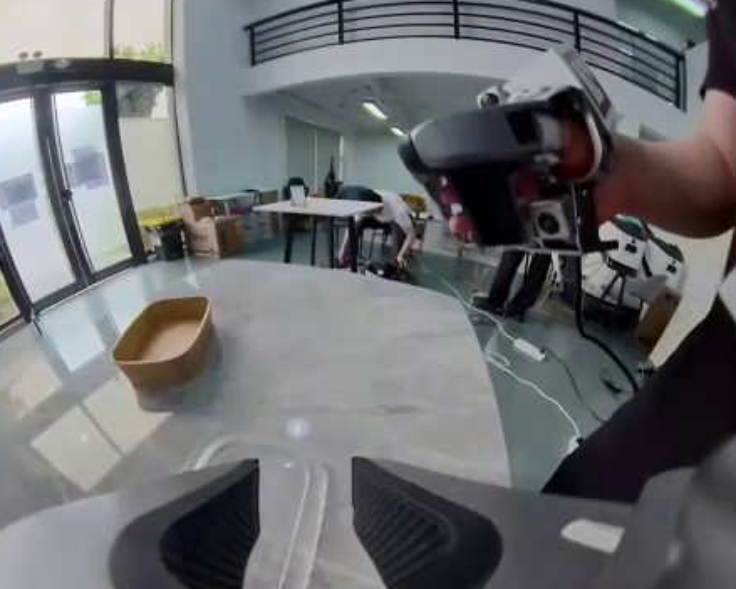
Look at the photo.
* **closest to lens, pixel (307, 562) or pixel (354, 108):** Pixel (307, 562).
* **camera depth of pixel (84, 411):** 0.16 m.
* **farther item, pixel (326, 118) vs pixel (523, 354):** Pixel (326, 118).
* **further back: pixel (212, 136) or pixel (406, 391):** Pixel (212, 136).
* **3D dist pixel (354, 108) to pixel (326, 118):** 1.15 m.
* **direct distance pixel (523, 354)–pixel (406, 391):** 1.68 m.
